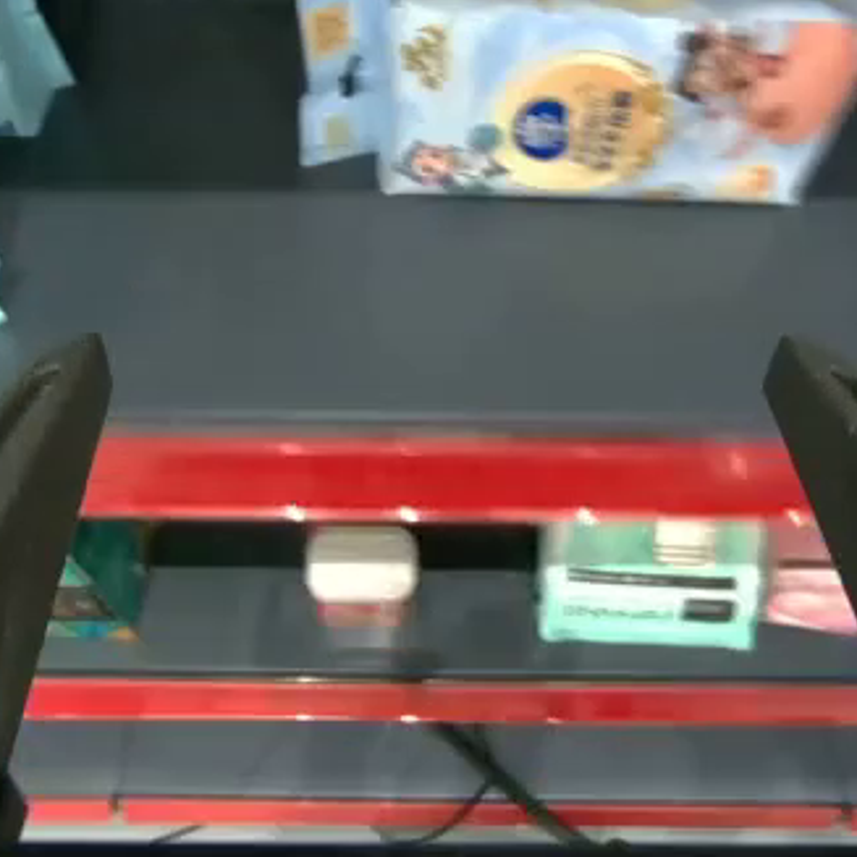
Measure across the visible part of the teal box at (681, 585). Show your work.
True size ≈ 18.4 cm
Endpoints: (541, 585), (763, 585)
Apparent size = 763 - 541 = 222 px
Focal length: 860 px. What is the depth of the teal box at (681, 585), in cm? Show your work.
Distance = focal length * true size / apparent size = 860 * 18.4 / 222 = 71.3 cm
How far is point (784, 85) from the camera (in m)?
0.369
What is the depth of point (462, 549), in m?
0.786
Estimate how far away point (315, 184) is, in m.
0.440
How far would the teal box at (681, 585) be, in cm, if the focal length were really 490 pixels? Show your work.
Distance = focal length * true size / apparent size = 490 * 18.4 / 222 = 40.6 cm
